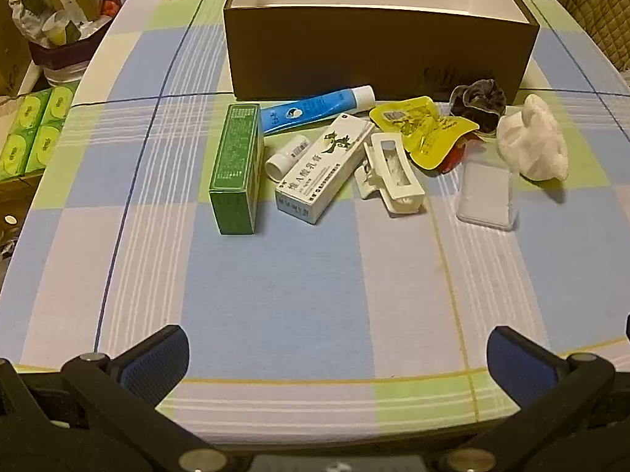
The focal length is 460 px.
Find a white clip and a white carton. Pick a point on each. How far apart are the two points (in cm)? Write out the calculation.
White clip: pixel (386, 171), depth ≈ 41.7 cm
White carton: pixel (314, 182), depth ≈ 40.8 cm
Difference across the image ≈ 6.6 cm
Depth difference = 41.7 - 40.8 = 0.9 cm
Total distance = √(difference across the image² + depth difference²) = √(6.6² + 0.9²) = 6.7 cm
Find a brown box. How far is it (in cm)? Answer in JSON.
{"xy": [318, 13], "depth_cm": 43.4}
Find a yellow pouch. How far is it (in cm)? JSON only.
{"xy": [430, 134], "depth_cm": 46.4}
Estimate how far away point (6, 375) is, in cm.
7.1
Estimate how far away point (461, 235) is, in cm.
40.8
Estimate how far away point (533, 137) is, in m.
0.420
